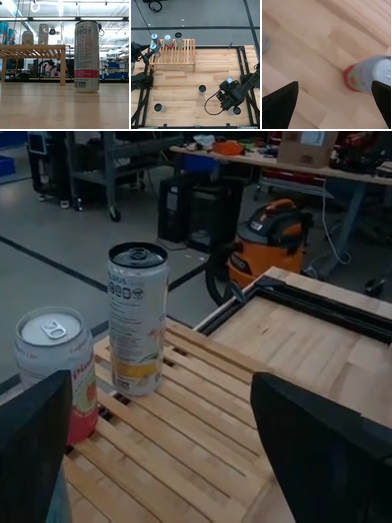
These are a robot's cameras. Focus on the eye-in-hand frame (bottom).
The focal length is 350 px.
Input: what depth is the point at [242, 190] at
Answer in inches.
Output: 121.3 in
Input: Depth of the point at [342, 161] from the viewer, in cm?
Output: 260.1 cm
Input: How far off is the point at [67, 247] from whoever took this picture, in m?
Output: 3.072 m
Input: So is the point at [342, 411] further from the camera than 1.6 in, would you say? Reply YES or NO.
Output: YES
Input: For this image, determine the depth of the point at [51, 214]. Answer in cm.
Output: 373.7 cm
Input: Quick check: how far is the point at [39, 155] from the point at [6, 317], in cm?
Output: 254.1 cm
